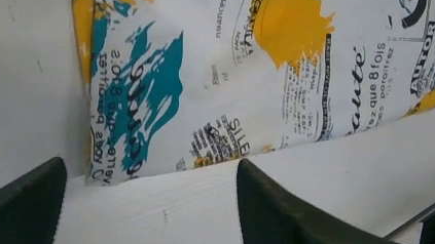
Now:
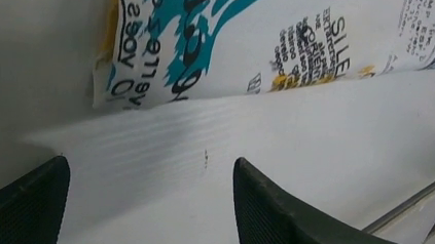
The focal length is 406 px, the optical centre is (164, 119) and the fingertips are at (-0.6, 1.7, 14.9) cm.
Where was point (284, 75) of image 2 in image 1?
[201, 157]
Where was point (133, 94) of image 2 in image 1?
[104, 177]
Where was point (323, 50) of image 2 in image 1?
[226, 140]
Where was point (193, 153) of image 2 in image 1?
[155, 212]
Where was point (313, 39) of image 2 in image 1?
[217, 134]
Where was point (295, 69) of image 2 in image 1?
[208, 153]
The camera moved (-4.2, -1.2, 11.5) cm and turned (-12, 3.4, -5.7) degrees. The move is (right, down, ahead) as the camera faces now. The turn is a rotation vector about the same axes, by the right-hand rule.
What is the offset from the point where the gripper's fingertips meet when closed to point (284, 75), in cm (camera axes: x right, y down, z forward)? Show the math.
Same point in image 1: (201, 157)
Lens distortion: small
Corrected for the turn = (201, 157) rotated by (12, -3.4, 5.7) degrees = (177, 74)
Shift in x = 177 - 284 = -107 px
Pixels from centre = 177 - 164 = 13 px
Depth = (focal length * move right - pixels from centre * move ahead) / shift = (406 * (-4.2) - 13 * 11.5) / (-107) = (-1705.2 - 149.5) / (-107) = -1854.7 / (-107) = 17.3 cm
Right of the camera = (x - centre x) * depth / focal length = (284 - 164) * 17.3 / 406 = 5.1 cm
Down from the camera = (y - centre y) * depth / focal length = (75 - 119) * 17.3 / 406 = -1.9 cm
Offset = (right, down, depth) - fingertips = (5.1, -1.9, 17.3) - (-0.6, 1.7, 14.9) = (5.7, -3.6, 2.4) cm
Is that point where the fingertips would close? no
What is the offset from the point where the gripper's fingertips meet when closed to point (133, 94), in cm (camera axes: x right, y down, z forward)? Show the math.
Same point in image 1: (104, 177)
Lens distortion: small
Corrected for the turn = (104, 177) rotated by (12, -3.4, 5.7) degrees = (78, 84)
Shift in x = 78 - 133 = -55 px
Pixels from centre = 78 - 164 = -86 px
Depth = (focal length * move right - pixels from centre * move ahead) / shift = (406 * (-4.2) - (-86) * 11.5) / (-55) = (-1705.2 - (-989)) / (-55) = -716.2 / (-55) = 13.0 cm
Right of the camera = (x - centre x) * depth / focal length = (133 - 164) * 13.0 / 406 = -1.0 cm
Down from the camera = (y - centre y) * depth / focal length = (94 - 119) * 13.0 / 406 = -0.8 cm
Offset = (right, down, depth) - fingertips = (-1.0, -0.8, 13.0) - (-0.6, 1.7, 14.9) = (-0.4, -2.5, -1.9) cm
Is that point where the fingertips would close? no
